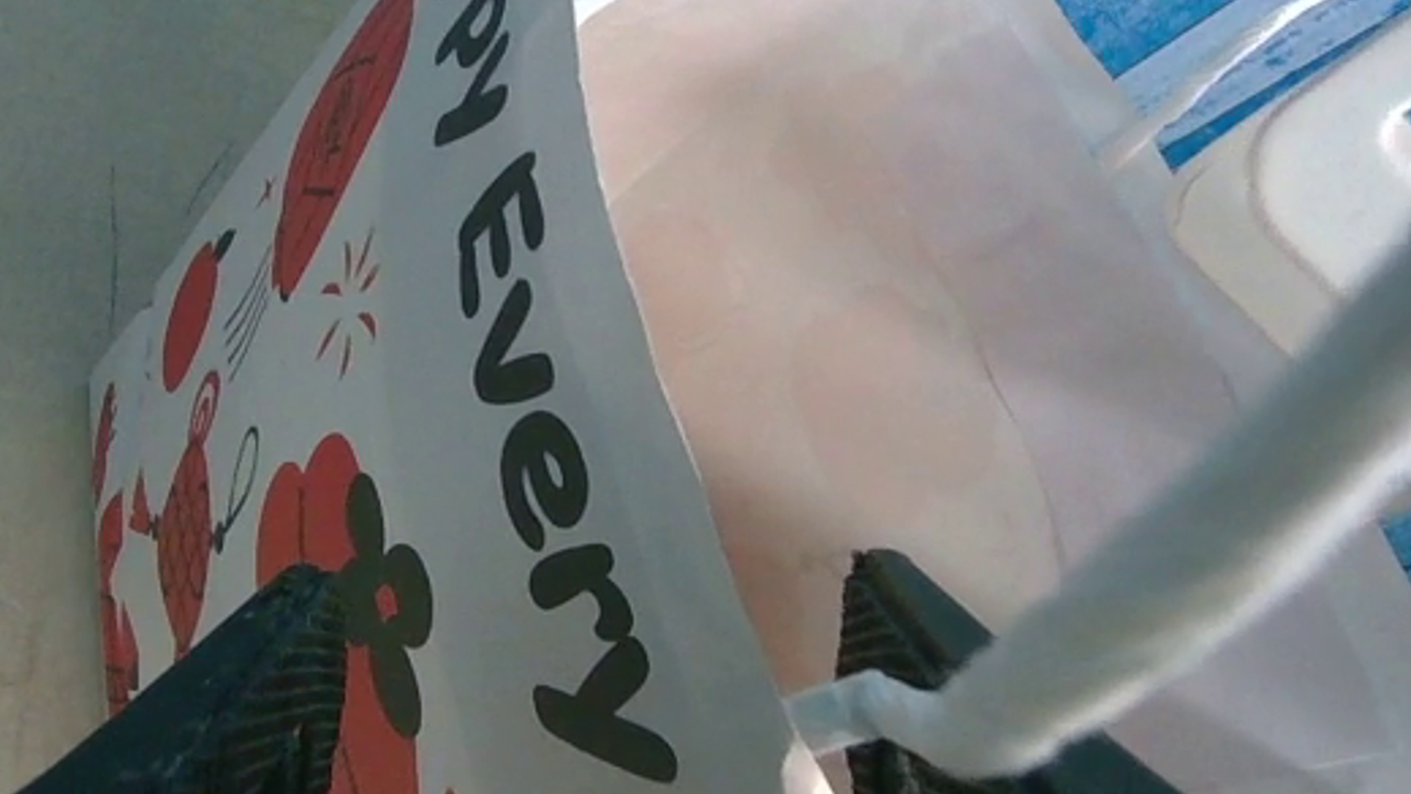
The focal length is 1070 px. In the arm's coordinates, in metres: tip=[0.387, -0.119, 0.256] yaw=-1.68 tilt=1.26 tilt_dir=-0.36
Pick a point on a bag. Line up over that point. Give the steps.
Bag: pixel (936, 341)
Spot straight below the gripper: below the image
Offset right in the image ≈ 0.122 m
Offset up in the image ≈ 0.099 m
Image right, in the arm's axes = (cos(yaw), sin(yaw)) = (cos(-1.68), sin(-1.68)) = (-0.109, -0.994)
Image up, in the arm's axes = (-sin(yaw), cos(yaw)) = (0.994, -0.109)
Move = offset right × image right + offset up × image up = 0.122 × (-0.109, -0.994) + 0.099 × (0.994, -0.109) = (0.085, -0.132) m
Target = tip + move = (0.387, -0.119) + (0.085, -0.132) = (0.472, -0.251) m
Distance to move = √(0.085² + (-0.132)²) = 0.157 m
Lined up to begin with (within 0.02 m)? 0.157 ≥ 0.02, so no
